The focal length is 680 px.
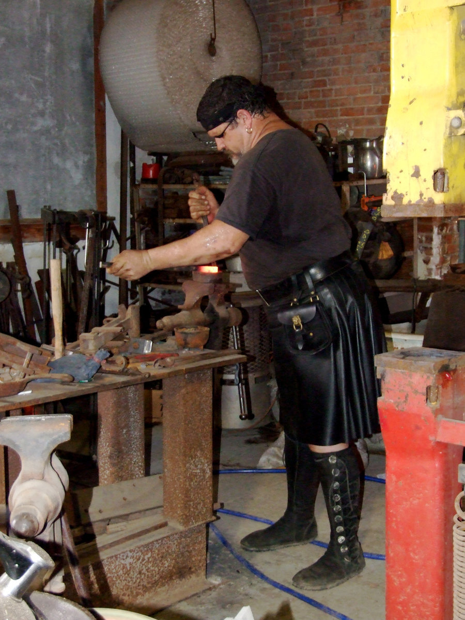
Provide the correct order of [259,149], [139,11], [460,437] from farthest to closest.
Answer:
[139,11] → [259,149] → [460,437]

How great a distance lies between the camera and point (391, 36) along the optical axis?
1.41 metres

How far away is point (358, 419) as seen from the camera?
2502 millimetres

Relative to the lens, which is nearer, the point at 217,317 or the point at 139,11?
the point at 217,317

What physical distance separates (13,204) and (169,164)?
1168mm

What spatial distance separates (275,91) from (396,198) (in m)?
4.71

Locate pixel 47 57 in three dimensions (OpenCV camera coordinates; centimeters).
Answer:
(-136, -185, 497)

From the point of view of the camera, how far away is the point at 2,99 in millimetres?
4711

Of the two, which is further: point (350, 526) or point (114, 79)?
point (114, 79)

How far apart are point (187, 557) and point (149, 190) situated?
11.9 ft

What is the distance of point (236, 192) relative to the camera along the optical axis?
2215 millimetres

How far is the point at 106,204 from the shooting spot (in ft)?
17.8

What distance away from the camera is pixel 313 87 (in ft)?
18.5

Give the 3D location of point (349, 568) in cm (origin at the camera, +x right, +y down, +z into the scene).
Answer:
(44, 98, 258)

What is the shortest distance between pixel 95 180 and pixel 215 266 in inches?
114

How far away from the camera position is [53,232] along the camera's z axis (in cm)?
462

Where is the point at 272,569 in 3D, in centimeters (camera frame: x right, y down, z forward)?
(16, 105, 273)

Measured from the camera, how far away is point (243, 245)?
2367 millimetres

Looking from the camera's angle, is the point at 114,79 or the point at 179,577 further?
the point at 114,79

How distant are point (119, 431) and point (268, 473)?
127 centimetres

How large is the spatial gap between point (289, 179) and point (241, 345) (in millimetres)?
2259

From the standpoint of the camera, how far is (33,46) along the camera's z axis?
487cm

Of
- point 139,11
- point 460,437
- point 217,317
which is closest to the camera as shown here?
point 460,437
